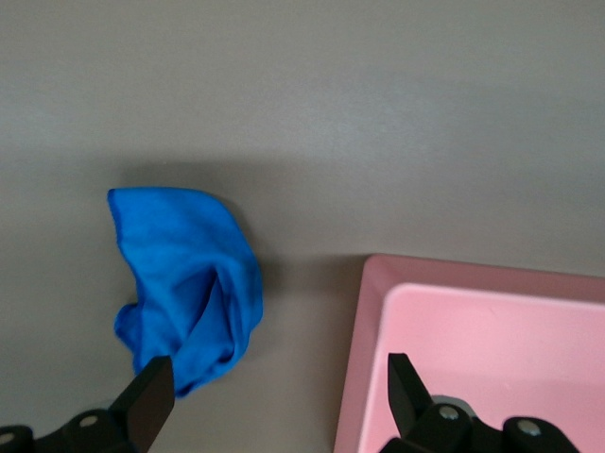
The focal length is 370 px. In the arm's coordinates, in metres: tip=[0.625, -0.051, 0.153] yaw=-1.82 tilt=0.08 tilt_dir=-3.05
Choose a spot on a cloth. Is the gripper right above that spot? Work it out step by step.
Cloth: pixel (196, 313)
Spot straight below the gripper: (285, 262)
Offset right in the picture ≈ -0.071 m
Offset up in the picture ≈ -0.032 m
Picture right, in the arm's axes = (cos(yaw), sin(yaw)) = (cos(-1.82), sin(-1.82)) = (-0.247, -0.969)
Picture up, in the arm's axes = (-sin(yaw), cos(yaw)) = (0.969, -0.247)
Move = offset right × picture right + offset up × picture up = -0.071 × (-0.247, -0.969) + (-0.032) × (0.969, -0.247) = (-0.013, 0.077) m
New position = tip + move = (0.625, -0.051) + (-0.013, 0.077) = (0.612, 0.026) m
Distance to move = √((-0.013)² + 0.077²) = 0.078 m
Lined up (within 0.02 m)? 0.078 ≥ 0.02, so no
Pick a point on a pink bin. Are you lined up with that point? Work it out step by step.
Pink bin: pixel (505, 340)
Spot straight below the gripper: (285, 262)
Offset right in the picture ≈ 0.203 m
Offset up in the picture ≈ -0.081 m
Picture right, in the arm's axes = (cos(yaw), sin(yaw)) = (cos(-1.82), sin(-1.82)) = (-0.247, -0.969)
Picture up, in the arm's axes = (-sin(yaw), cos(yaw)) = (0.969, -0.247)
Move = offset right × picture right + offset up × picture up = 0.203 × (-0.247, -0.969) + (-0.081) × (0.969, -0.247) = (-0.129, -0.177) m
New position = tip + move = (0.625, -0.051) + (-0.129, -0.177) = (0.496, -0.228) m
Distance to move = √((-0.129)² + (-0.177)²) = 0.219 m
Lined up (within 0.02 m)? 0.219 ≥ 0.02, so no
